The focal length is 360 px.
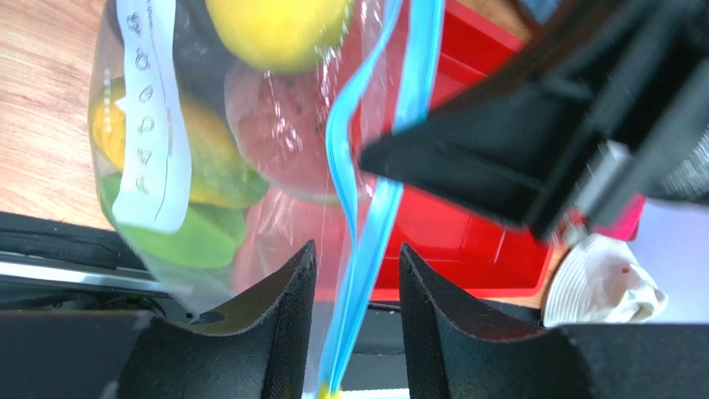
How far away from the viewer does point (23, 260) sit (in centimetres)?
27.9

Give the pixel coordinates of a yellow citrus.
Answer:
(275, 29)

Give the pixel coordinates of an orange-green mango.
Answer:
(195,158)

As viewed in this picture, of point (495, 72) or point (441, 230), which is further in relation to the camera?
point (441, 230)

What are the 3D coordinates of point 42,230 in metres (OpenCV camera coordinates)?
(-0.252, 0.022, 0.283)

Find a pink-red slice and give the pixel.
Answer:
(287, 133)

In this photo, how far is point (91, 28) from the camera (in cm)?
26.2

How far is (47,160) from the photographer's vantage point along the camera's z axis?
0.268 metres

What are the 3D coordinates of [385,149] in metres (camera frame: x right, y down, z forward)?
(0.011, -0.023, 0.158)

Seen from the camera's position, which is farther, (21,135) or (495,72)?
(21,135)

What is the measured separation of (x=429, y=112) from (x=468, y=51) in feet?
0.942

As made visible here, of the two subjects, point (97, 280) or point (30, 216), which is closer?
point (30, 216)

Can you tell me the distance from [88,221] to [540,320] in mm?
731

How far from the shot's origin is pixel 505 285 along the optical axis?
48.8cm

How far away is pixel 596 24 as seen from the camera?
0.120 m

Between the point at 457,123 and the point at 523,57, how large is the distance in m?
0.038

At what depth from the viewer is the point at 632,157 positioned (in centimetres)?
12.8

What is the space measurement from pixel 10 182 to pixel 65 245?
0.062 m

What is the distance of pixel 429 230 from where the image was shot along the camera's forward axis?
0.479m

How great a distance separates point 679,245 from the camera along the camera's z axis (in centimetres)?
72.8
